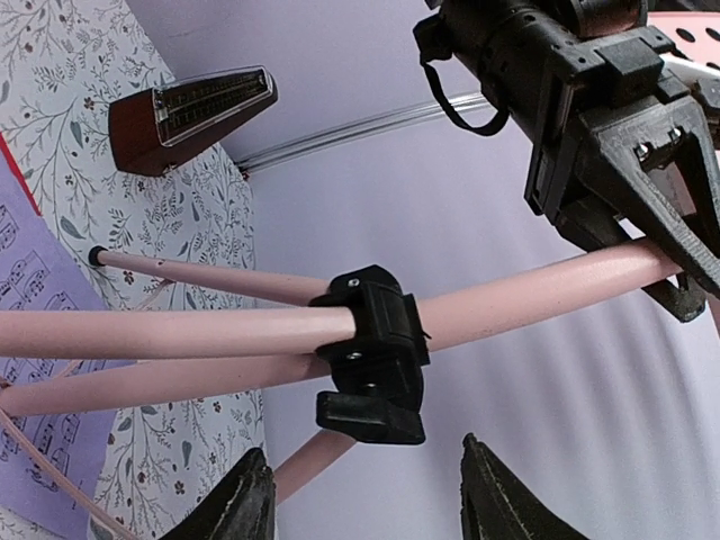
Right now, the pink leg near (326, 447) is 4.3 cm from the gripper tips.
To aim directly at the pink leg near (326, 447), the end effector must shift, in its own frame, down.
